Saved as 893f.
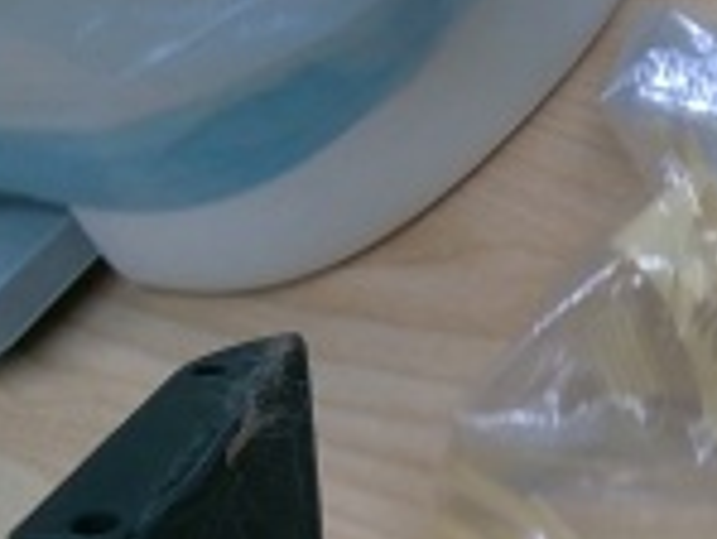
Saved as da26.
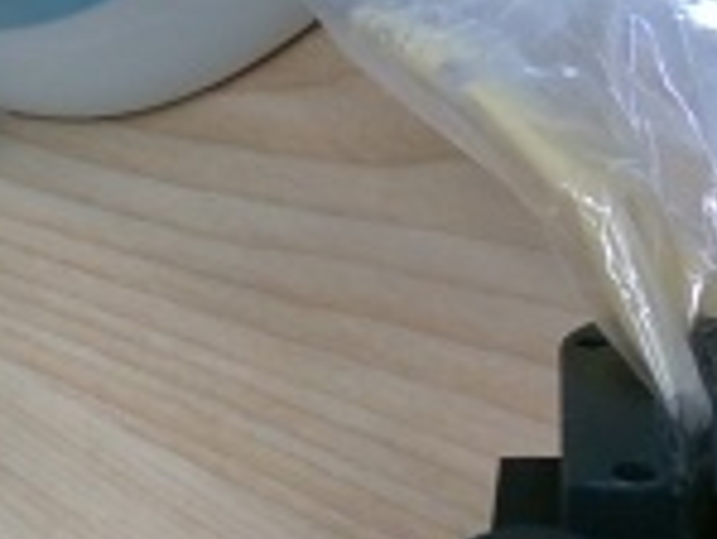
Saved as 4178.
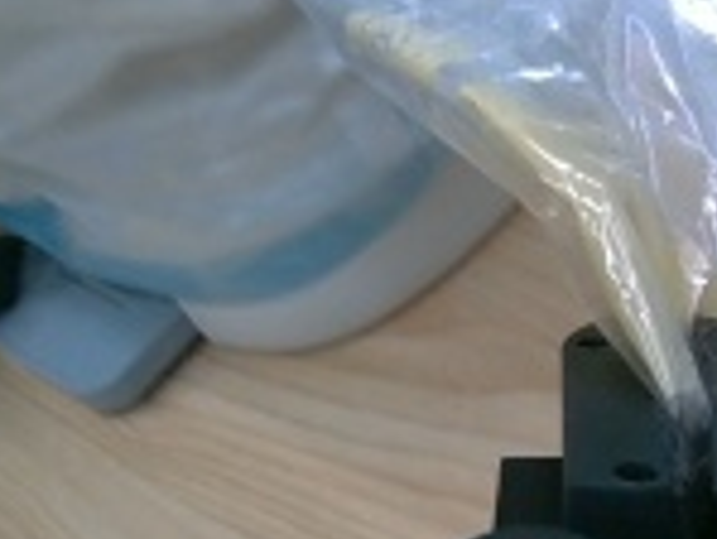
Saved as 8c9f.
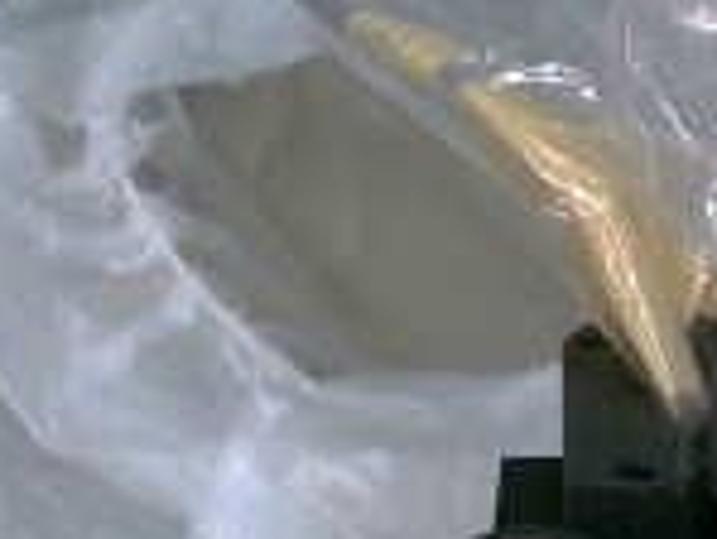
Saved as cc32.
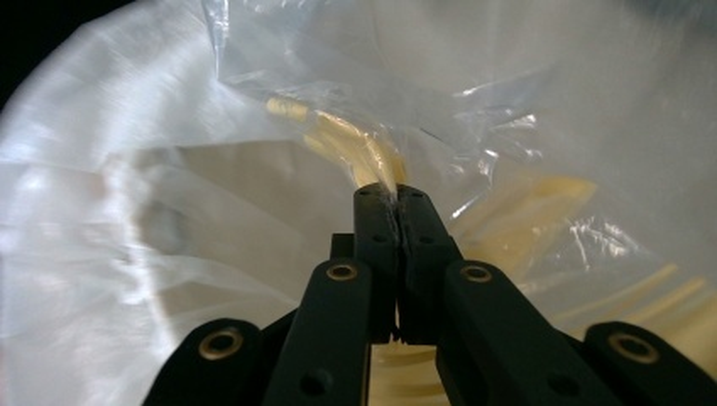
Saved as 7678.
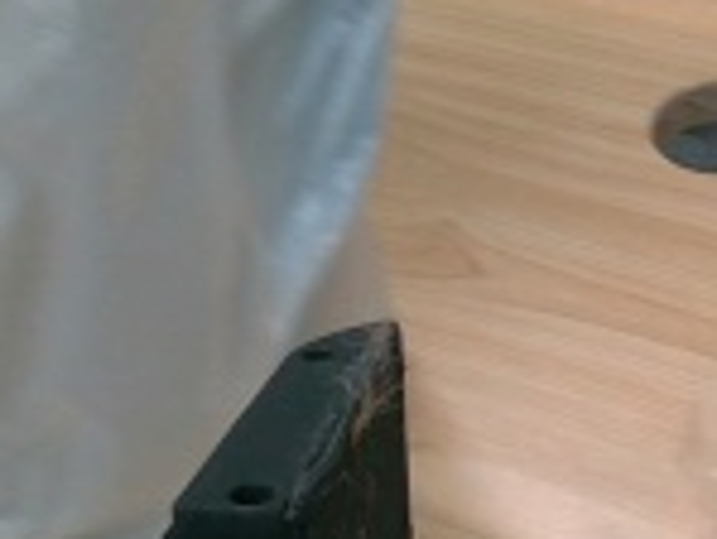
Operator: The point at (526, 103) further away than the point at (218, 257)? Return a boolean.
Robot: True
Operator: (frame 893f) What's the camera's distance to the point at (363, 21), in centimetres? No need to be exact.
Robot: About 18 centimeters
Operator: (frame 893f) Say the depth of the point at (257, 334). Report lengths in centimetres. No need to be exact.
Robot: About 22 centimeters
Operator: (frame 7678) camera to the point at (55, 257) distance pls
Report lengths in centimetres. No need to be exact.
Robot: About 15 centimeters
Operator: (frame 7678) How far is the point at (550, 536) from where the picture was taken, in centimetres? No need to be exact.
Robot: About 25 centimeters
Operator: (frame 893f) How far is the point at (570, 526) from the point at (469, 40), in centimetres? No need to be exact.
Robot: About 10 centimeters
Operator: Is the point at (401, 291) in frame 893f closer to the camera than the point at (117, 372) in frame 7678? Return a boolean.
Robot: False
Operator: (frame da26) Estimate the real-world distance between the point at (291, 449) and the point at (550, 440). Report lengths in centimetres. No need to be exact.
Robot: About 4 centimeters
